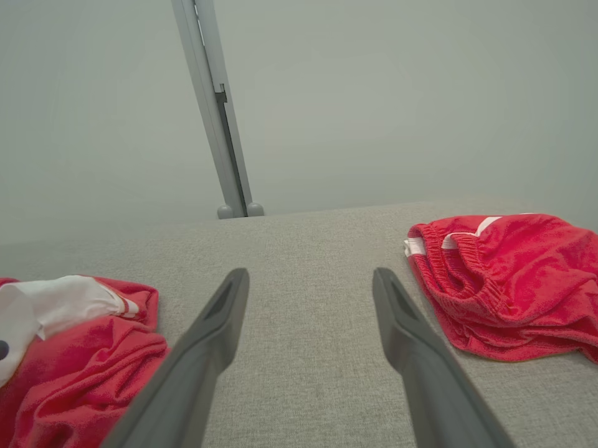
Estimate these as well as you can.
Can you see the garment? Yes.
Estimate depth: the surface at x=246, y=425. I'd estimate 17.5 cm.
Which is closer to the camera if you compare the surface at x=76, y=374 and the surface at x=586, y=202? Should be the surface at x=76, y=374.
